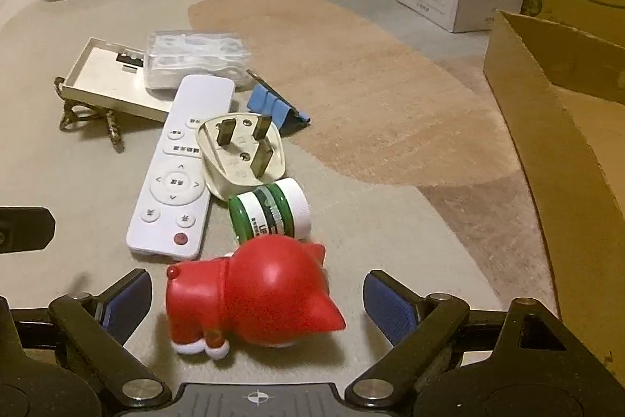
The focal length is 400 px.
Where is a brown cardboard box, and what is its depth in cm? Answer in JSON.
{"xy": [590, 112], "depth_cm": 27.2}
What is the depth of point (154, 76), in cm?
28.0
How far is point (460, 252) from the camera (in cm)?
18.8
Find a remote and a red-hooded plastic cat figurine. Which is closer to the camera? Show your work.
Remote: at (172, 207), depth ~ 20.5 cm
Red-hooded plastic cat figurine: at (265, 293), depth ~ 13.2 cm
Comparison: 13.2 < 20.5
Closer to the camera: red-hooded plastic cat figurine
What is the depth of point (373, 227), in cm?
20.3
